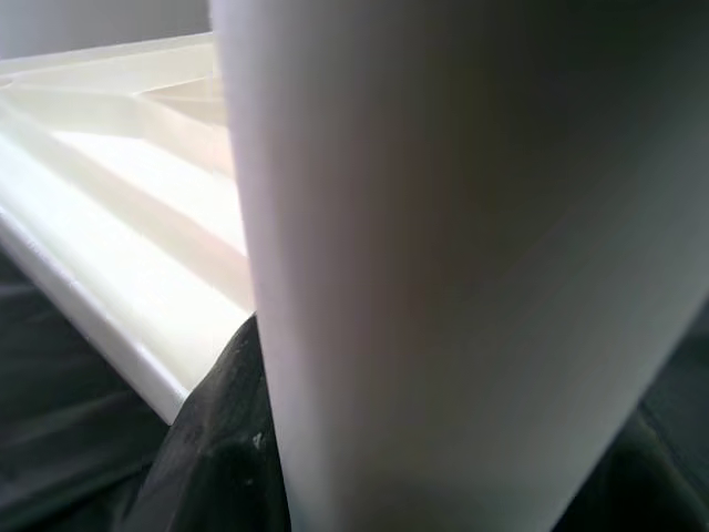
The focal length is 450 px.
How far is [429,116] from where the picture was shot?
4.4 cm

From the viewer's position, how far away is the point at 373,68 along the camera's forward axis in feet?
0.143

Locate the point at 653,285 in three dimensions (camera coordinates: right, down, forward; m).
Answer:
(0.036, 0.003, 0.054)

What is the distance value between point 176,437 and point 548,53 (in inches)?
2.40

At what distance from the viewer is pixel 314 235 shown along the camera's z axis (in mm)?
53

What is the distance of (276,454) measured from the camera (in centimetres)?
6.0

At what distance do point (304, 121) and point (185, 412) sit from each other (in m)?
0.042

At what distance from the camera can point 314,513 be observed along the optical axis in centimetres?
6.3

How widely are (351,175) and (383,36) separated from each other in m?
0.014

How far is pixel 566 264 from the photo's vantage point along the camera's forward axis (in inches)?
1.98

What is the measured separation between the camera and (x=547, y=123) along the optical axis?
0.043 metres

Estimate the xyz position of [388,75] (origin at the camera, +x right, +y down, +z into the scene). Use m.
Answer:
(0.003, -0.018, 0.043)

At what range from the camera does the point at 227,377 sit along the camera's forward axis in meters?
0.063

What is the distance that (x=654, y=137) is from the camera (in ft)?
0.146

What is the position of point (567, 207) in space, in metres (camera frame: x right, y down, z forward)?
(0.022, -0.006, 0.047)

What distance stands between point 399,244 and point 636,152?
2.6cm
